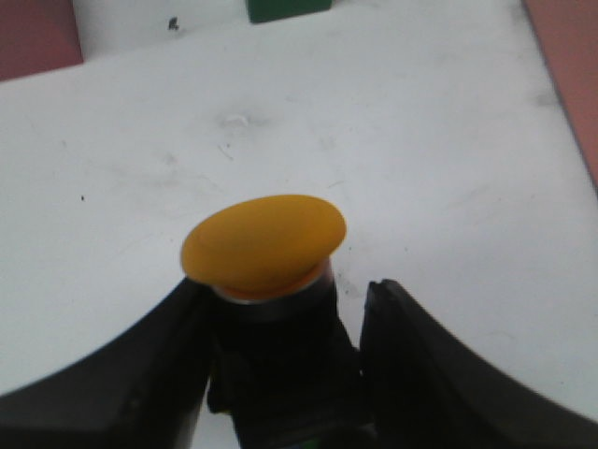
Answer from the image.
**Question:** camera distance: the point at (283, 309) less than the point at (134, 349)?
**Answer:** No

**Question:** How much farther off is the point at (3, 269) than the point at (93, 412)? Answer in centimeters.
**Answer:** 16.7 centimeters

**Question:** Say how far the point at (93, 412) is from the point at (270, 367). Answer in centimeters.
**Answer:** 4.9 centimeters

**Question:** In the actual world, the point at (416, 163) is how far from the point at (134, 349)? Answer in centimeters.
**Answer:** 20.2 centimeters

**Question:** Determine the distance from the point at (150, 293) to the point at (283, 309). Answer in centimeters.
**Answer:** 14.8 centimeters

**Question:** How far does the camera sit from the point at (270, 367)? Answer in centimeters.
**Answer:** 10.6 centimeters

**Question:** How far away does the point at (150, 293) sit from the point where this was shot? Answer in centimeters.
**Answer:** 23.1 centimeters

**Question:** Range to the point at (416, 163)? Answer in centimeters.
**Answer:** 25.3 centimeters

